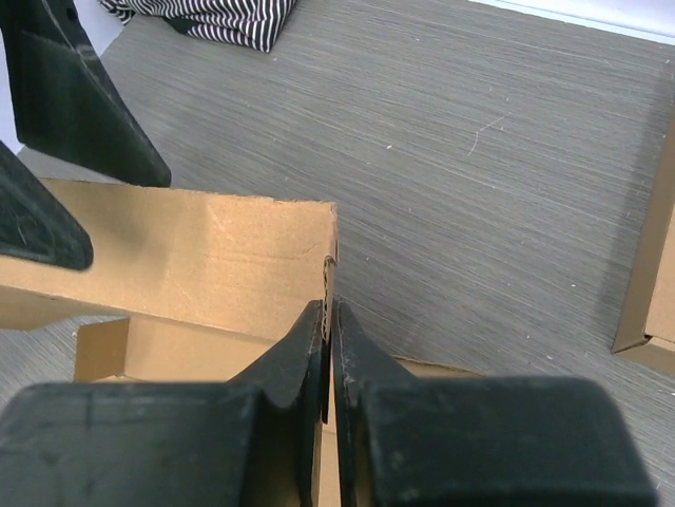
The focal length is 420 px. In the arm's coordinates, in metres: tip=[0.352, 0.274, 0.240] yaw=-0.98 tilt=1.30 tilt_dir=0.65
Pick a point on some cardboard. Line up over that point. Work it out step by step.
Cardboard: at (645, 333)
Going straight down, the gripper lands at: (384, 384)
Offset right in the picture ~ 0.176 m
Offset up in the picture ~ 0.019 m
Picture right, in the arm's axes = (cos(yaw), sin(yaw)) = (cos(-0.98), sin(-0.98)) = (0.557, -0.830)
Picture up, in the arm's axes = (-sin(yaw), cos(yaw)) = (0.830, 0.557)
Move = offset right * picture right + offset up * picture up = 0.176 * (0.557, -0.830) + 0.019 * (0.830, 0.557) = (0.114, -0.135) m
Goal = tip + move = (0.352, 0.274) + (0.114, -0.135) = (0.466, 0.139) m
Distance to move = sqrt(0.114**2 + (-0.135)**2) = 0.177 m
Lined up before moving (within 0.02 m)? 0.177 >= 0.02, so no
